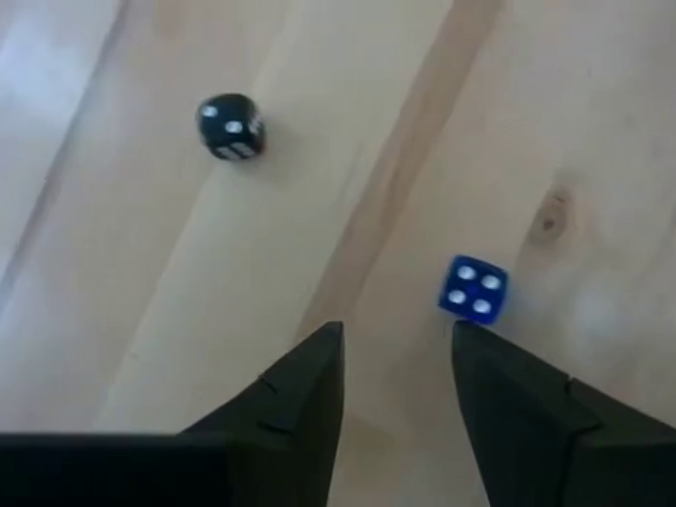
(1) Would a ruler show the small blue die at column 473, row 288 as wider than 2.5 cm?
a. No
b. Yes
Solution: a. No
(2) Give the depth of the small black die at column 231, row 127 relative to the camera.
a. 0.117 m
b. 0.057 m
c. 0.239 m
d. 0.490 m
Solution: a. 0.117 m
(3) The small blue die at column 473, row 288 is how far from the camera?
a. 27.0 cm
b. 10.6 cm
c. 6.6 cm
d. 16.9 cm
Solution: b. 10.6 cm
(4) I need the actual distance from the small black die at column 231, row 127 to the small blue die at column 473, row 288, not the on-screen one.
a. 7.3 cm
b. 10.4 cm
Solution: a. 7.3 cm
